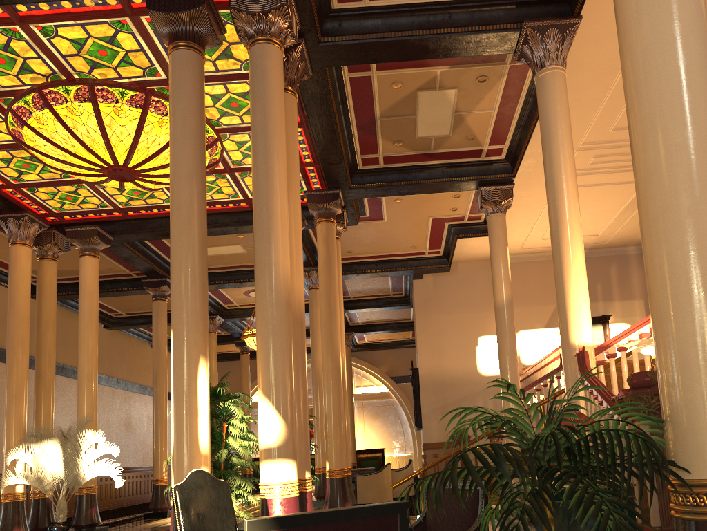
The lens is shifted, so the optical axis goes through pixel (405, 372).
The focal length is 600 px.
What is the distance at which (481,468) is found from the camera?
2397 millimetres

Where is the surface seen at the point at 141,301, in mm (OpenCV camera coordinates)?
(-7862, -2133, 18111)

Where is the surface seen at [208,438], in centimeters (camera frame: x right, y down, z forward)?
(-183, 62, 572)

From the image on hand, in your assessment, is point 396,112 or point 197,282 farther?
point 396,112

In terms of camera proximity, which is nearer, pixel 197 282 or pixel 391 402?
pixel 197 282

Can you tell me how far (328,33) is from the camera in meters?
7.00

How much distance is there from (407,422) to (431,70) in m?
20.3

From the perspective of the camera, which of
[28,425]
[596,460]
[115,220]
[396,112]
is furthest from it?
[28,425]

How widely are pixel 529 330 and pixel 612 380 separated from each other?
994 cm

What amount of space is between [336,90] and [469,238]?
24.0 feet

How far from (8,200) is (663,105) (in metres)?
12.0

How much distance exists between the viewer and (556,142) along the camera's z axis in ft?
22.4

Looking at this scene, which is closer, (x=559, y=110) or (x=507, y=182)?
(x=559, y=110)

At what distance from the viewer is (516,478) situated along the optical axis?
14.0ft

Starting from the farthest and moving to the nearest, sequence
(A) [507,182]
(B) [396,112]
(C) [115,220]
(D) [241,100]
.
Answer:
(C) [115,220] → (A) [507,182] → (B) [396,112] → (D) [241,100]

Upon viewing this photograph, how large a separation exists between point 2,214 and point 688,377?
12.2 m

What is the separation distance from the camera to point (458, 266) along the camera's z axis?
16.9 metres

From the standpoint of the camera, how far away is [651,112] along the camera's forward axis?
2.38m

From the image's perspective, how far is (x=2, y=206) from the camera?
1086 cm

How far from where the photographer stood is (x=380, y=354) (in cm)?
2792

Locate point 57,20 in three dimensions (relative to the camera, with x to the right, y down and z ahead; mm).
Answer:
(-3870, -3910, 6673)

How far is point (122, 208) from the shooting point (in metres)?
11.6

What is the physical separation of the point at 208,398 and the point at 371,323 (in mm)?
17634
